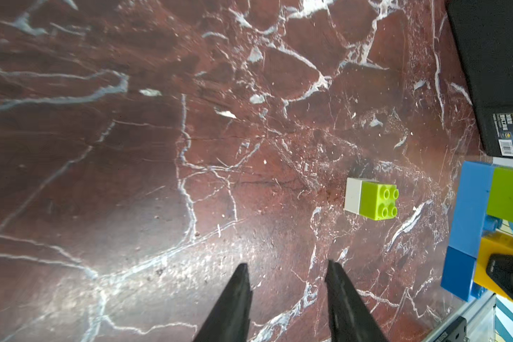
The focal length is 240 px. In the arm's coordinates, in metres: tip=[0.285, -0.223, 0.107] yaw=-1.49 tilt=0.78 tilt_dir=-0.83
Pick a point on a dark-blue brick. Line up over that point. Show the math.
Dark-blue brick: at (459, 274)
Where the gripper would land: (206, 211)
Gap right in the image ≈ 0.155 m
Gap up in the image ≈ -0.050 m
Image right, in the arm's axes = (cos(yaw), sin(yaw)) = (cos(-1.49), sin(-1.49)) = (0.081, -0.997)
Image up, in the arm's axes = (-sin(yaw), cos(yaw)) = (0.997, 0.081)
Move = gap right × image right + gap up × image up = 0.155 × (0.081, -0.997) + (-0.050) × (0.997, 0.081) = (-0.037, -0.159) m
Target = tip + move = (0.285, -0.223) + (-0.037, -0.159) = (0.248, -0.382) m
Distance to move = √((-0.037)² + (-0.159)²) = 0.163 m
Lined up before moving (within 0.02 m)? 0.163 ≥ 0.02, so no
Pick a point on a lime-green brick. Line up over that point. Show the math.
Lime-green brick: at (509, 197)
Where the gripper would land: (206, 211)
Gap right in the image ≈ 0.159 m
Gap up in the image ≈ 0.011 m
Image right, in the arm's axes = (cos(yaw), sin(yaw)) = (cos(-1.49), sin(-1.49)) = (0.081, -0.997)
Image up, in the arm's axes = (-sin(yaw), cos(yaw)) = (0.997, 0.081)
Move = gap right × image right + gap up × image up = 0.159 × (0.081, -0.997) + 0.011 × (0.997, 0.081) = (0.024, -0.158) m
Target = tip + move = (0.285, -0.223) + (0.024, -0.158) = (0.309, -0.381) m
Distance to move = √(0.024² + (-0.158)²) = 0.160 m
Lined up before moving (within 0.02 m)? 0.160 ≥ 0.02, so no
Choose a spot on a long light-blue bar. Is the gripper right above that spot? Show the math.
Long light-blue bar: at (468, 216)
Where the gripper would land: (206, 211)
Gap right in the image ≈ 0.159 m
Gap up in the image ≈ -0.008 m
Image right, in the arm's axes = (cos(yaw), sin(yaw)) = (cos(-1.49), sin(-1.49)) = (0.081, -0.997)
Image up, in the arm's axes = (-sin(yaw), cos(yaw)) = (0.997, 0.081)
Move = gap right × image right + gap up × image up = 0.159 × (0.081, -0.997) + (-0.008) × (0.997, 0.081) = (0.005, -0.159) m
Target = tip + move = (0.285, -0.223) + (0.005, -0.159) = (0.290, -0.382) m
Distance to move = √(0.005² + (-0.159)²) = 0.159 m
Lined up (within 0.02 m)? 0.159 ≥ 0.02, so no
